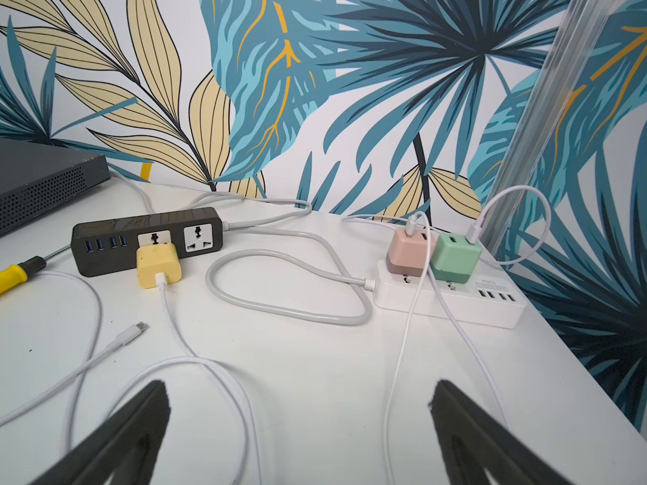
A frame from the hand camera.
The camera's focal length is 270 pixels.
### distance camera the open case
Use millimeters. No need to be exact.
I'd need a view that shows the open case, and this one doesn't.

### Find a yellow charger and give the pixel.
(159, 260)

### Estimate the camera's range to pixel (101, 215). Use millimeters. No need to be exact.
395 millimeters

